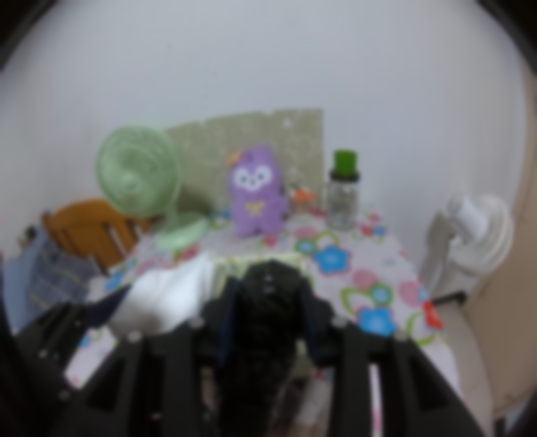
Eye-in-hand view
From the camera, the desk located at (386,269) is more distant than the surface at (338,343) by twelve inches.
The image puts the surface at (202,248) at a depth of nineteen inches.
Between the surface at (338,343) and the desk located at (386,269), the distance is fourteen inches.
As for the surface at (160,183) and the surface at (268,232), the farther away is the surface at (268,232).
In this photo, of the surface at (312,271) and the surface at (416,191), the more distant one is the surface at (416,191).
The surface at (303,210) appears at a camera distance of twenty-one inches.
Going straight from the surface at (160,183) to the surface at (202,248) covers eight inches.
